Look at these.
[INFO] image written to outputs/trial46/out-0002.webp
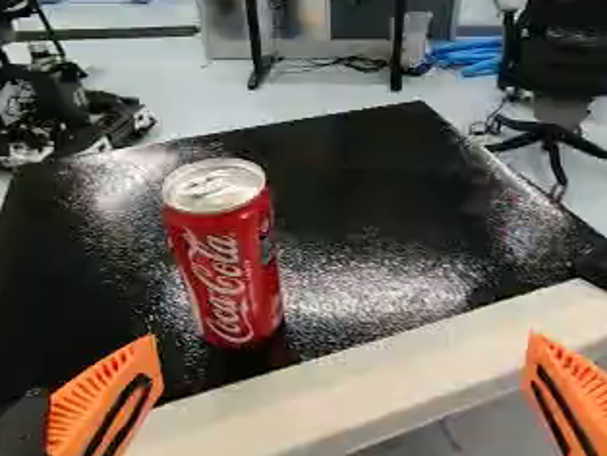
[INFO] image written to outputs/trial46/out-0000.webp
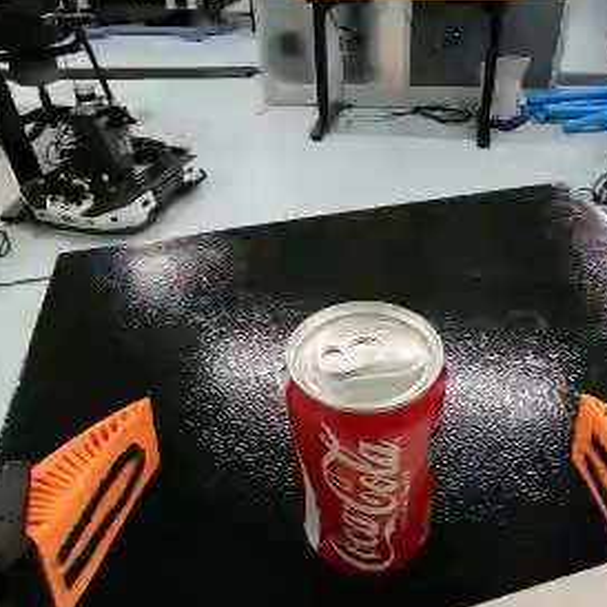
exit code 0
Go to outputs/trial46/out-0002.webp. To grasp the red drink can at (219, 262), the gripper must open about 5.3 cm.
